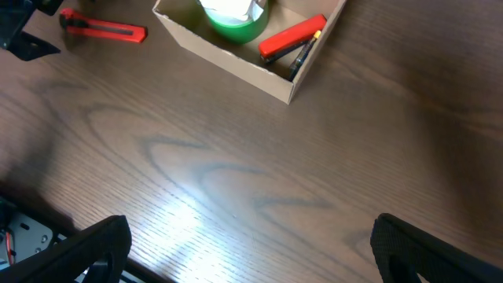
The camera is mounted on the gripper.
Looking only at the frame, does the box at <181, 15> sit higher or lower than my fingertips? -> higher
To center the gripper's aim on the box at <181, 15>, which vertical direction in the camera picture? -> up
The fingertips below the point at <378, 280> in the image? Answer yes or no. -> no
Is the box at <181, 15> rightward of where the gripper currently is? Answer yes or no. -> no
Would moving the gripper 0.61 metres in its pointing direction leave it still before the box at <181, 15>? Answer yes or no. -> no
